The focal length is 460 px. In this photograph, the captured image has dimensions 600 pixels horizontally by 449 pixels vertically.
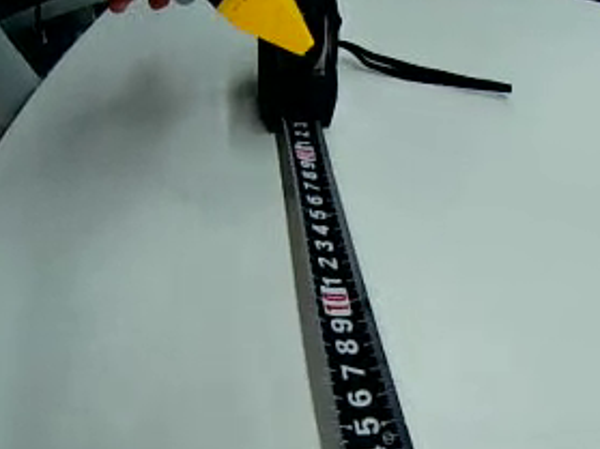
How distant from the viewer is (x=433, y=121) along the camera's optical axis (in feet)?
0.899

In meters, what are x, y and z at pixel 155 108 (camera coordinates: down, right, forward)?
(-0.085, -0.104, 0.308)

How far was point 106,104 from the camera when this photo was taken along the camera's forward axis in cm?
32.7

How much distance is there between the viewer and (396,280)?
0.597 ft

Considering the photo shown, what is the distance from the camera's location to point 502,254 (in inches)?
7.47

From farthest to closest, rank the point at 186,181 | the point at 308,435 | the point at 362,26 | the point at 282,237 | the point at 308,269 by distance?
1. the point at 362,26
2. the point at 186,181
3. the point at 282,237
4. the point at 308,269
5. the point at 308,435

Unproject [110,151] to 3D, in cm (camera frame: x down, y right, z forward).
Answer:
(-5.1, -12.2, 27.3)

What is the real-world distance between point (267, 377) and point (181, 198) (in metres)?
0.112

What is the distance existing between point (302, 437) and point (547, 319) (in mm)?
109

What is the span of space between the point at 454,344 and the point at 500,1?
0.562 m

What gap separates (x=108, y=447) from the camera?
0.138 m

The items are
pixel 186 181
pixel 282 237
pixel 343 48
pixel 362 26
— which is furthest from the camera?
pixel 362 26

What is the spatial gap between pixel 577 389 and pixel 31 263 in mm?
258

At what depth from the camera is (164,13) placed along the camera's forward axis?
50.6 cm

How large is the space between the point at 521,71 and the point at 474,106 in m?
0.099

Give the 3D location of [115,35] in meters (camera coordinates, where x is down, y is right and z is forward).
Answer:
(-0.226, -0.224, 0.470)

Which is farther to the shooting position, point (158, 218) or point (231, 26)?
point (231, 26)

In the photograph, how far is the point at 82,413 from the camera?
0.148 meters

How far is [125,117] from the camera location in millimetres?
305

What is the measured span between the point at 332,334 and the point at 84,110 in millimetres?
284

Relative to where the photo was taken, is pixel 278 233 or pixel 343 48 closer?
pixel 278 233

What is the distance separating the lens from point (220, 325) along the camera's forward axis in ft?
0.564

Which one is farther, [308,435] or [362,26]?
[362,26]
